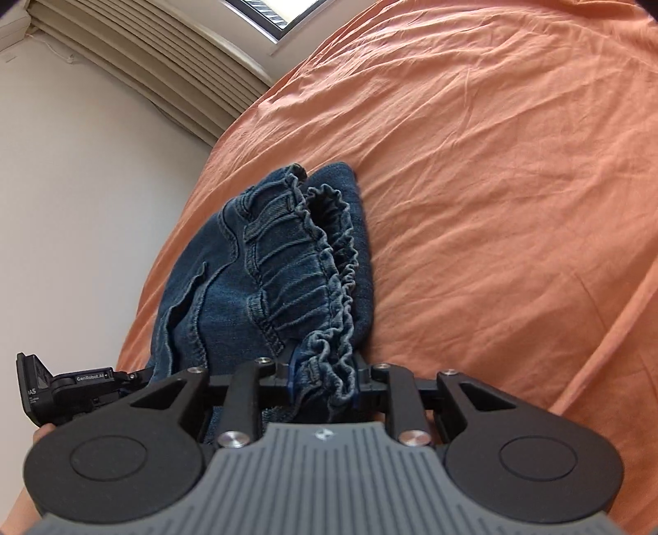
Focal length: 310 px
measured depth of the pale wall at (x=82, y=206)	86.3cm
the orange sheet at (x=494, y=185) or the pants at (x=230, y=288) farther away	The pants
spatial distance the orange sheet at (x=494, y=185) to the pants at (x=230, y=288)	15.5cm
